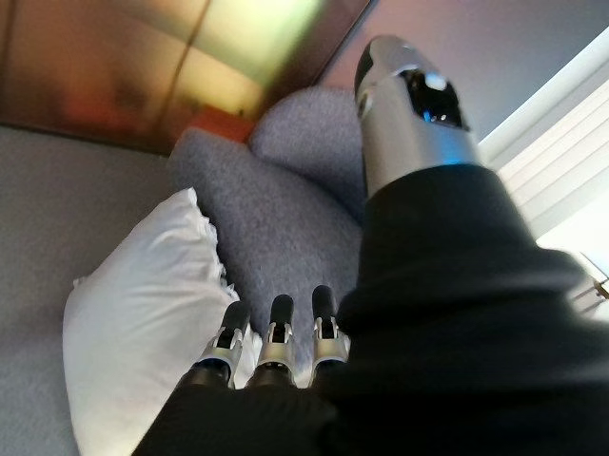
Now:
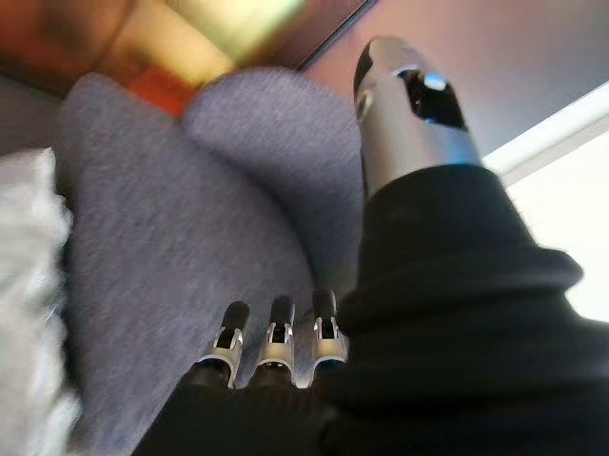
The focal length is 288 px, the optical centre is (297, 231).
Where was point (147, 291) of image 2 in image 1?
[280, 270]
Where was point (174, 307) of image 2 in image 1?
[298, 279]
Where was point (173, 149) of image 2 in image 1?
[255, 169]
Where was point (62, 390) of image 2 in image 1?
[256, 335]
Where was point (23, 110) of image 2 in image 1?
[119, 166]
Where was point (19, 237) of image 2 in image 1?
[199, 247]
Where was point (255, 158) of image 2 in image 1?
[308, 162]
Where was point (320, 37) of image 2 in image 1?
[333, 43]
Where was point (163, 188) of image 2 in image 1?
[261, 199]
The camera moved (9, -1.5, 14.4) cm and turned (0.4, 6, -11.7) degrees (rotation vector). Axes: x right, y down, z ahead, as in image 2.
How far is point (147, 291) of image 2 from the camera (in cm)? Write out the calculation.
In image 1: (280, 270)
Lens distortion: small
Without the rotation = (280, 270) rotated by (-0.4, -6, 11.7) degrees = (242, 265)
Parallax in x = 242 - 147 = 95 px
Pixels from centre = 242 - 297 = -55 px
Depth = (focal length * move right - pixels from centre * move ahead) / parallax = (288 * 9 - (-55) * 14.4) / 95 = (2592 - (-792)) / 95 = 3384 / 95 = 35.6 cm
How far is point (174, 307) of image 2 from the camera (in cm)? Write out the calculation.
In image 1: (298, 279)
Lens distortion: small
Without the rotation = (298, 279) rotated by (-0.4, -6, 11.7) degrees = (258, 278)
Parallax in x = 258 - 174 = 84 px
Pixels from centre = 258 - 297 = -39 px
Depth = (focal length * move right - pixels from centre * move ahead) / parallax = (288 * 9 - (-39) * 14.4) / 84 = (2592 - (-561.6)) / 84 = 3153.6 / 84 = 37.5 cm
